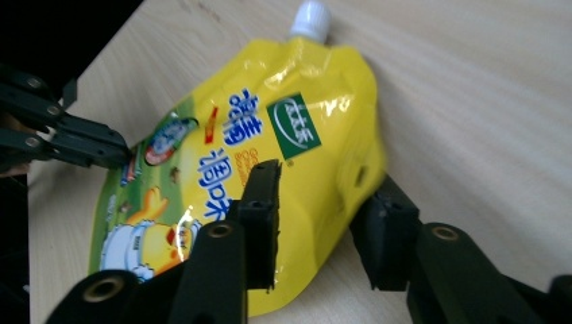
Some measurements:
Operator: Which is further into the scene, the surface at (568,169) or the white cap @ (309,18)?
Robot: the white cap @ (309,18)
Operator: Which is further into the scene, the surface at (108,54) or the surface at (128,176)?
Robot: the surface at (108,54)
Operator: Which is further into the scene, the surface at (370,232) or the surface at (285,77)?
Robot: the surface at (285,77)
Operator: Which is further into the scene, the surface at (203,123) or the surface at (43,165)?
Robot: the surface at (43,165)
